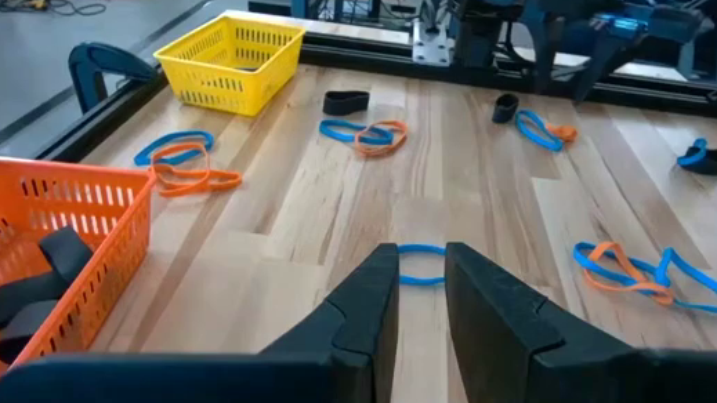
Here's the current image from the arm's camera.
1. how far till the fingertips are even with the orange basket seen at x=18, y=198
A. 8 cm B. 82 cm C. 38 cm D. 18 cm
D. 18 cm
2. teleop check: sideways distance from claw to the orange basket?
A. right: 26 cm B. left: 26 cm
B. left: 26 cm
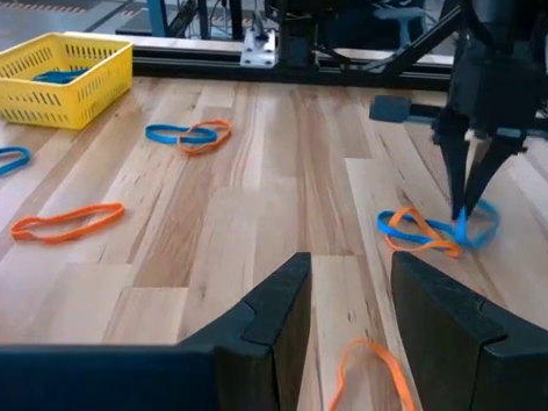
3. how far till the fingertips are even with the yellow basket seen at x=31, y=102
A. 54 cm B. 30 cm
B. 30 cm
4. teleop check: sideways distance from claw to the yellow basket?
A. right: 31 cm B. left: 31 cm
B. left: 31 cm
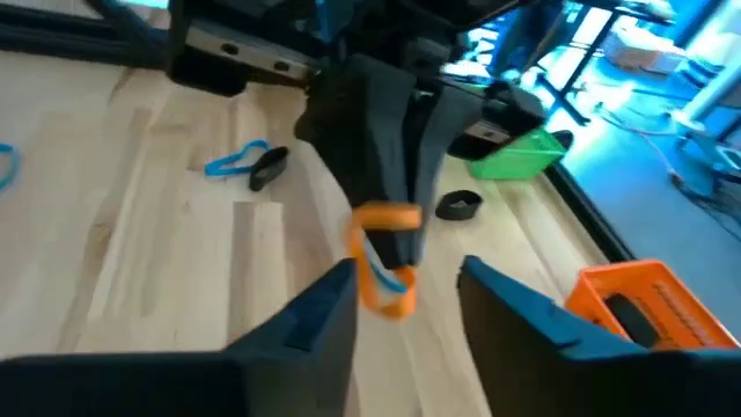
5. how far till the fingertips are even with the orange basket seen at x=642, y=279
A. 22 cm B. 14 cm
A. 22 cm
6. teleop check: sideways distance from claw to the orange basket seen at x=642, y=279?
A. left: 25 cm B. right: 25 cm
B. right: 25 cm
